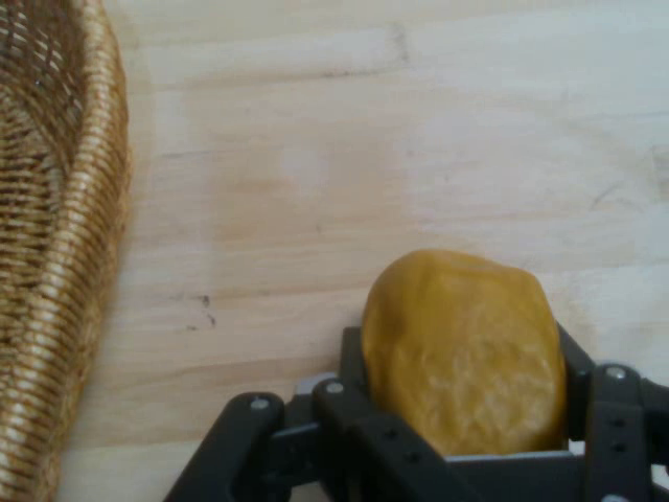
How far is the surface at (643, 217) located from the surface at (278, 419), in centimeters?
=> around 16.9 cm
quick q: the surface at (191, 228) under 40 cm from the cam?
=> yes
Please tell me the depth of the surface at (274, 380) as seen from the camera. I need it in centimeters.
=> around 21.7 cm
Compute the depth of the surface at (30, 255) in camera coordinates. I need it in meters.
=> around 0.232 m
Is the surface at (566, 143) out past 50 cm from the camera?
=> no
